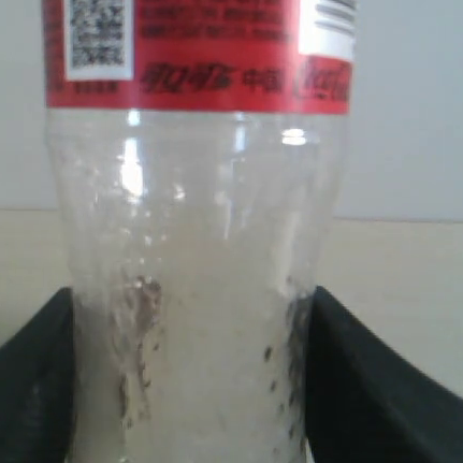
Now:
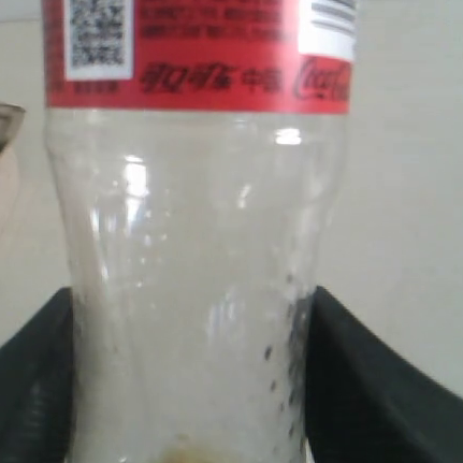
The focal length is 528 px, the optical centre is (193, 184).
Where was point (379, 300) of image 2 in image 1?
out of view
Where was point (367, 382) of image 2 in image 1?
on the gripper
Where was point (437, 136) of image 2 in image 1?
out of view
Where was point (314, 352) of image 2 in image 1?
on the gripper
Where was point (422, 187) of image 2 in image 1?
out of view
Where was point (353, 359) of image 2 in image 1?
on the gripper
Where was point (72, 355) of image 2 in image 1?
on the gripper
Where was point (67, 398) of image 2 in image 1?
on the gripper
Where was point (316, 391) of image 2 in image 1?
on the gripper
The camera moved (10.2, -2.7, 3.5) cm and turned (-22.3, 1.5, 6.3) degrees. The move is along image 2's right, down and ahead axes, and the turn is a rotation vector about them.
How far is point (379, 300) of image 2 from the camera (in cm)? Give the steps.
Match in image 1: out of view, so can't triangulate
Depth by eye ≈ 36.1 cm
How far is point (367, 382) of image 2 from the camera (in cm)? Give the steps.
Match in image 1: it moves with the camera, so can't triangulate
Depth by eye ≈ 7.9 cm
